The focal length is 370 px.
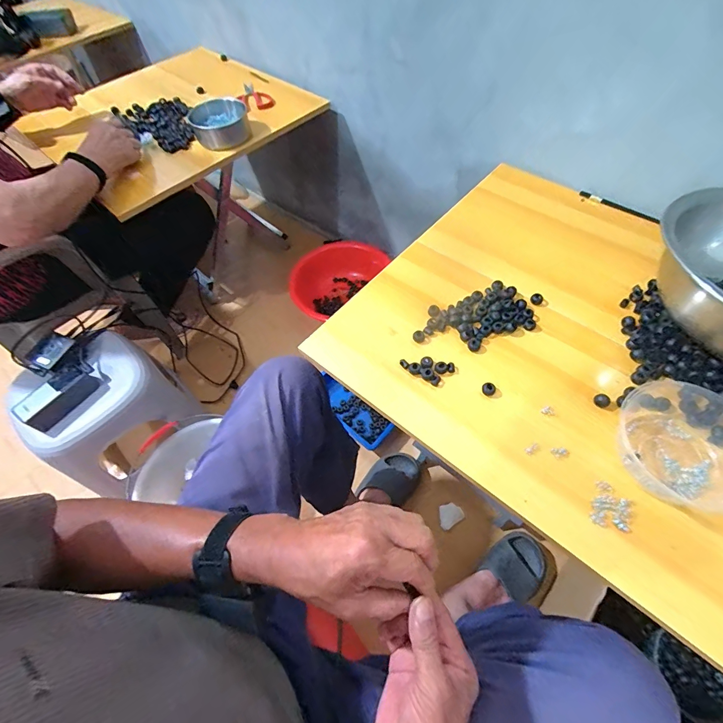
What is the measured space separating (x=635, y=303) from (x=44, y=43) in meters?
2.160

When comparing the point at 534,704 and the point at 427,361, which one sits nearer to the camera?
the point at 534,704

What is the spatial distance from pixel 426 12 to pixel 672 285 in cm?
62.3

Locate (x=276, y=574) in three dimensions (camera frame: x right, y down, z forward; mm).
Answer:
(-67, 170, 293)

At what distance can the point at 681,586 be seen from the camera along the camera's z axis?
0.365m

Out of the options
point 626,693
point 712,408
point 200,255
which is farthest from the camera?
point 200,255

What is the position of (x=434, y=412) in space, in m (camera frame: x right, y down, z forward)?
(0.096, 0.067, 0.486)

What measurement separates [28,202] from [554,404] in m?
0.805

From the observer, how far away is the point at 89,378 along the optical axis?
70.8 cm

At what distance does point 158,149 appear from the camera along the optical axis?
0.829 meters

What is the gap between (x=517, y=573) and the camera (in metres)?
0.748

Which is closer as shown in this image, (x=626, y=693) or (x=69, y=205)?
(x=626, y=693)

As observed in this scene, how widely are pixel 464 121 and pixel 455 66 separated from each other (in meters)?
0.094

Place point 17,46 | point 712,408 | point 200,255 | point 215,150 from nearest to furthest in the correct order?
point 712,408 → point 215,150 → point 200,255 → point 17,46

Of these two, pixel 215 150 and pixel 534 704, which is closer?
pixel 534 704

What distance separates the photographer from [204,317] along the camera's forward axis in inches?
44.69

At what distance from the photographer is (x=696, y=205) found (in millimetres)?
471

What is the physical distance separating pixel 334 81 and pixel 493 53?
1.351 ft

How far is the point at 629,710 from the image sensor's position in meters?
0.315

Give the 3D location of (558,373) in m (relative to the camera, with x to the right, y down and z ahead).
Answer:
(0.262, 0.016, 0.490)

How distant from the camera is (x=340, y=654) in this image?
437 mm

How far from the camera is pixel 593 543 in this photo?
0.386 meters

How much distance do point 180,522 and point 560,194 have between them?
2.552 feet
